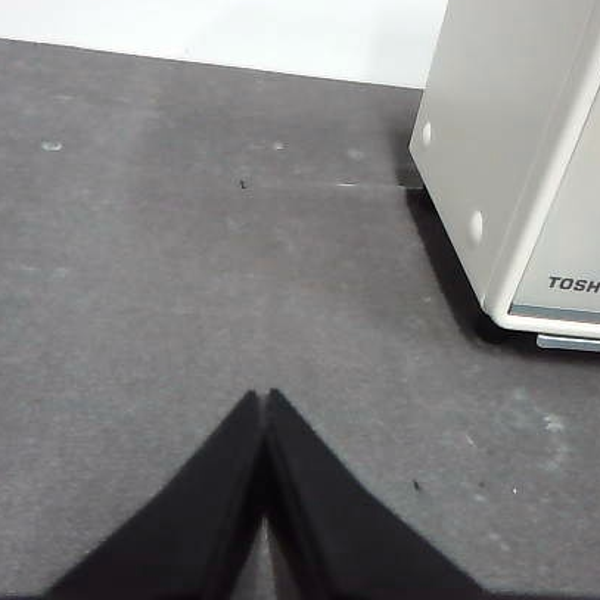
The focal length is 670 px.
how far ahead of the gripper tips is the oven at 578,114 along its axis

16.6 cm

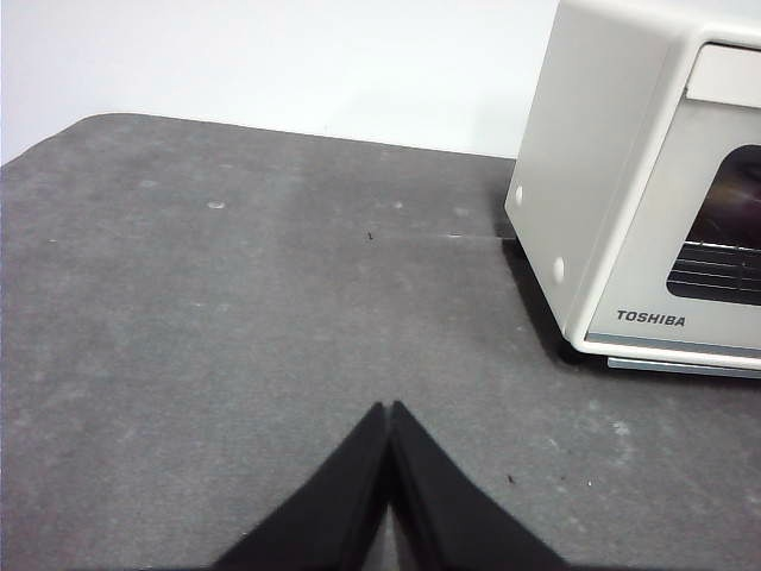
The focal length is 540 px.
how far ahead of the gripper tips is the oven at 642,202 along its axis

16.9 cm

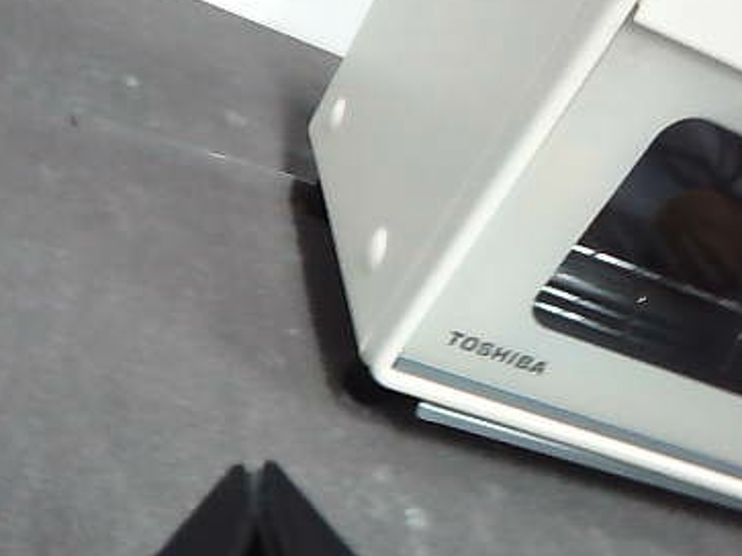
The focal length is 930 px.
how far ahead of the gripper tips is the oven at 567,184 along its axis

18.4 cm

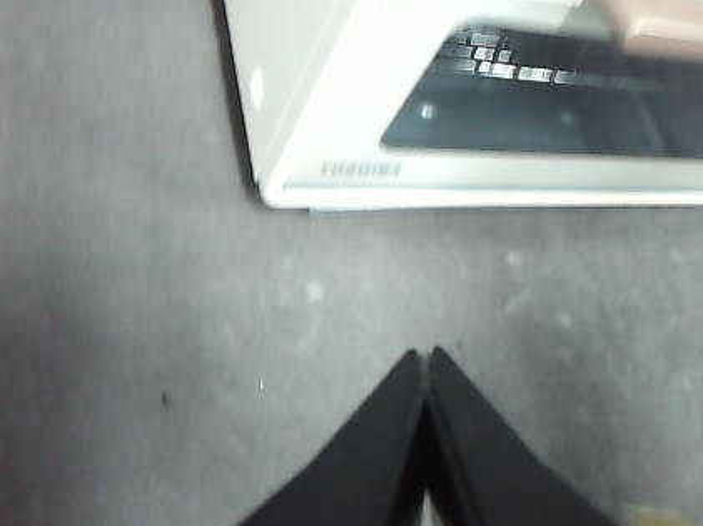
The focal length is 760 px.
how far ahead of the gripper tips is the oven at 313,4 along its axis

18.9 cm

